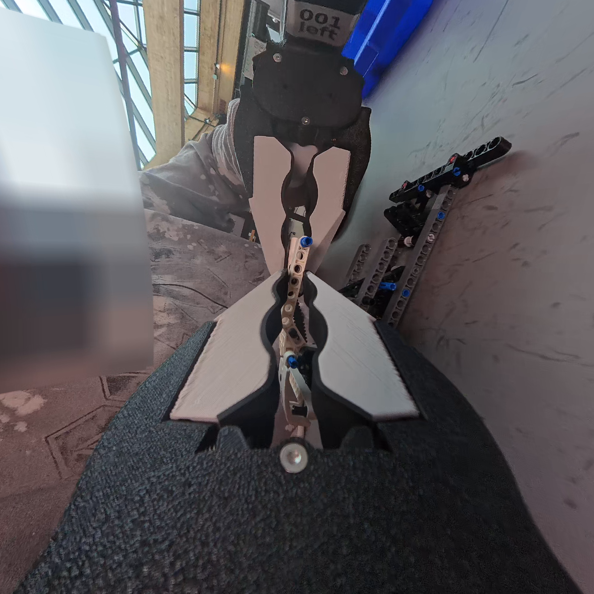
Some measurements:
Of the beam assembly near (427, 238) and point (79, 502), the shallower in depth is point (79, 502).
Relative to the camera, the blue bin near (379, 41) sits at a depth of 339 mm.
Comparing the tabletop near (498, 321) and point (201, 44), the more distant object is point (201, 44).
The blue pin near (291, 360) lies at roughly 140 mm from the camera.
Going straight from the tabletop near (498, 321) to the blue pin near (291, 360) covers 104 mm.
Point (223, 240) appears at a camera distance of 372 mm.
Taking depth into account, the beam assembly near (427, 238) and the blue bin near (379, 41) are 351 mm apart.
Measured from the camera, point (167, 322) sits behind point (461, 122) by 94 mm.
